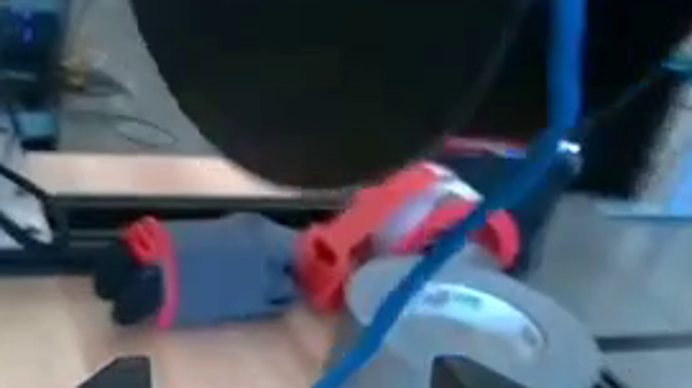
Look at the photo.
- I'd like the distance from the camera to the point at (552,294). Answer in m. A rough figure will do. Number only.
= 2.6
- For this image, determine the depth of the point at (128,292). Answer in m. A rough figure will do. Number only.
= 0.4
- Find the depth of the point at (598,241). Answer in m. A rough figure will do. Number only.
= 3.1
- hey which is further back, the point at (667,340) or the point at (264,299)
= point at (667,340)
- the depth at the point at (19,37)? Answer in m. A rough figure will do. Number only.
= 2.4
